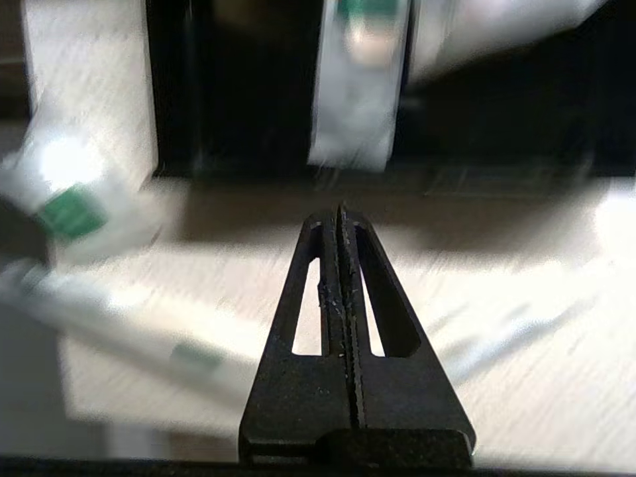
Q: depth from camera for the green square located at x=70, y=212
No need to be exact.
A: 23 centimetres
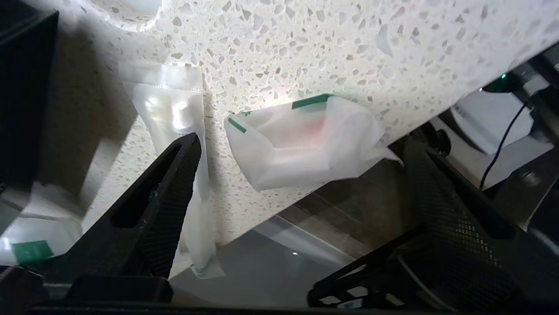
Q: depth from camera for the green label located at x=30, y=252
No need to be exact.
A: 28 centimetres
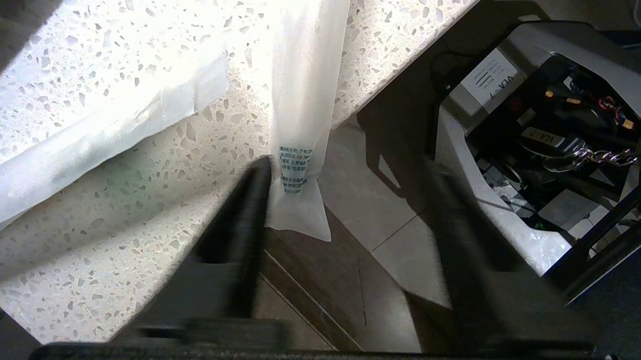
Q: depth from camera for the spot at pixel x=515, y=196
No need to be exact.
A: 75 centimetres
